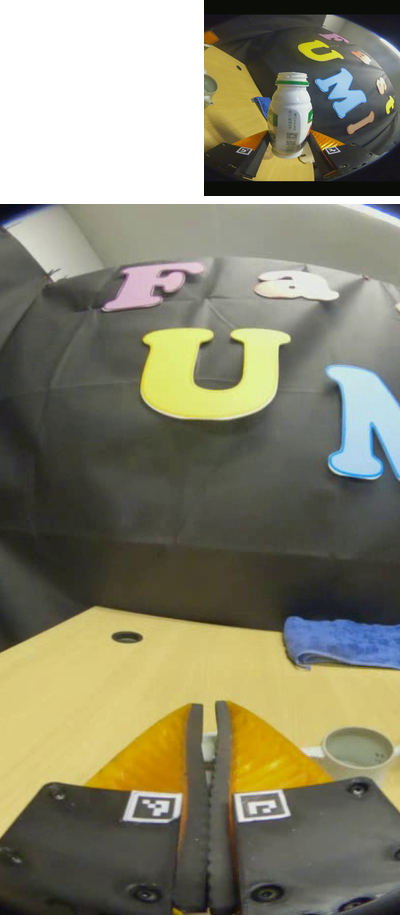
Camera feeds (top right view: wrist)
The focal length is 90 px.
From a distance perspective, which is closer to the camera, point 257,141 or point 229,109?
point 257,141

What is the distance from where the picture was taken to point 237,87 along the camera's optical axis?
0.897 feet

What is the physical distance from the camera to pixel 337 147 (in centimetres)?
7.7

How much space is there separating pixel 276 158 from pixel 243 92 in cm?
33.4

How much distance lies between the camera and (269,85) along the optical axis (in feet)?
1.758

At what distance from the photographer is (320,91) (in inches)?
21.04

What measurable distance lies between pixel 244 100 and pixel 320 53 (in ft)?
1.866

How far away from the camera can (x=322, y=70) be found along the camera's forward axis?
1.763 ft

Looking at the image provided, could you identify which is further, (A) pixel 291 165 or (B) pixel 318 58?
(B) pixel 318 58

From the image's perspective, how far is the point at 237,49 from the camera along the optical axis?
0.430 meters

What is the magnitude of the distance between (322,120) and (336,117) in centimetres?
10.1

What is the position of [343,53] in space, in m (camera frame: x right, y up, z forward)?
(0.348, 0.393, 0.548)

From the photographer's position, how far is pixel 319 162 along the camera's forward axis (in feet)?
0.232

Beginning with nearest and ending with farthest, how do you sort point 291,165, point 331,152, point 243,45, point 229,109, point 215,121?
point 331,152
point 215,121
point 229,109
point 291,165
point 243,45

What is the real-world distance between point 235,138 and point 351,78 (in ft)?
2.377

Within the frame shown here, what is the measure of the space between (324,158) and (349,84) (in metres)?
0.612

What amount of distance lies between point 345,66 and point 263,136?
0.671 m

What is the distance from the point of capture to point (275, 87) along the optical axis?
21.21 inches

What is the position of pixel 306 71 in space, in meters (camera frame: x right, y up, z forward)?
(0.035, 0.195, 0.532)

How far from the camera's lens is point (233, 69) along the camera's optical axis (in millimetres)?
296

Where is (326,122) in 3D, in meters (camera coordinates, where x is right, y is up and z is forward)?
(0.166, -0.181, 0.547)

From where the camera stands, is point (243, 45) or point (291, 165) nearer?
point (291, 165)

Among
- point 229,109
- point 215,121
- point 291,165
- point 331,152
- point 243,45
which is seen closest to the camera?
point 331,152
